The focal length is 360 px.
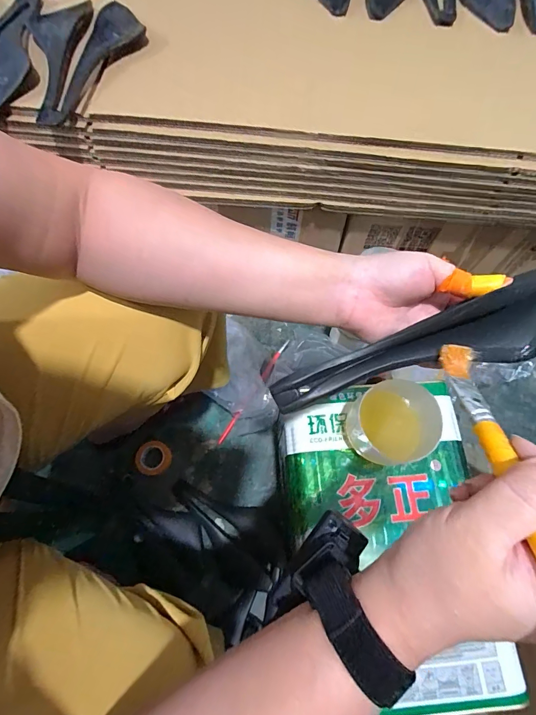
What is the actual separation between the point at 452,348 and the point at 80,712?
0.342 meters

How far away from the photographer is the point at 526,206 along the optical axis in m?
0.460

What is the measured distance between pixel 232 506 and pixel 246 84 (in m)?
0.695

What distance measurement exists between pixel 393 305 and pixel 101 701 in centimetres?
34.0

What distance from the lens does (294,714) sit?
166 millimetres

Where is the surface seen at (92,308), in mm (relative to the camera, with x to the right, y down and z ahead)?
(-157, -44, 329)

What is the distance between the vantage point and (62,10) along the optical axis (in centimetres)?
47.7

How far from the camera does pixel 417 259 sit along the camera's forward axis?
0.279 metres

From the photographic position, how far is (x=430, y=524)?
0.172 m

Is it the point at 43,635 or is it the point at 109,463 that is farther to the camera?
the point at 109,463

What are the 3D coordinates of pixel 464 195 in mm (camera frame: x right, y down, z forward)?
(252, -207, 457)

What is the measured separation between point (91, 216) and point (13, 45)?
347mm

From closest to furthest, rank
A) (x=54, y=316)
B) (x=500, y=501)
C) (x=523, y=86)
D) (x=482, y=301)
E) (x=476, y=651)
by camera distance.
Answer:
(x=500, y=501) → (x=482, y=301) → (x=54, y=316) → (x=476, y=651) → (x=523, y=86)

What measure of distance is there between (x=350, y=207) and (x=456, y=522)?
427 mm

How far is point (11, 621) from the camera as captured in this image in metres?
0.293

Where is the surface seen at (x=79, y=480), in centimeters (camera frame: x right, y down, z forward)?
(-33.5, 21.9, 65.5)

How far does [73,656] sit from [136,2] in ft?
2.405

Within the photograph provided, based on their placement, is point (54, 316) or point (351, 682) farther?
point (54, 316)

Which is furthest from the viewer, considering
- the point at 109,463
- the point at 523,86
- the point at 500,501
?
the point at 109,463

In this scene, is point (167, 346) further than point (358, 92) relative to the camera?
No

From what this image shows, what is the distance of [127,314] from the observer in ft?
1.086

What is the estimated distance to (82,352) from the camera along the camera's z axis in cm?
34.3

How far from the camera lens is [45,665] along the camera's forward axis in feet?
0.846
